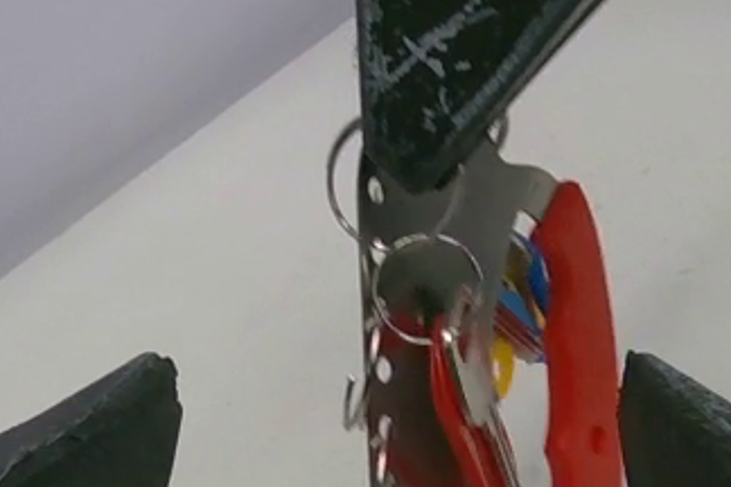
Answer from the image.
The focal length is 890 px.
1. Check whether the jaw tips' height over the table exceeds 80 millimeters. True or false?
true
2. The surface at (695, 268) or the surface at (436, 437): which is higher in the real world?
the surface at (436, 437)
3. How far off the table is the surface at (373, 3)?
239 millimeters
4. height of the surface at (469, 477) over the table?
168 millimeters
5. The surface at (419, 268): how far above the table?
200 millimeters
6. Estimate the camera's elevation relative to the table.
286 millimeters
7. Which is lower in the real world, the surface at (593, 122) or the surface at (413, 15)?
the surface at (593, 122)
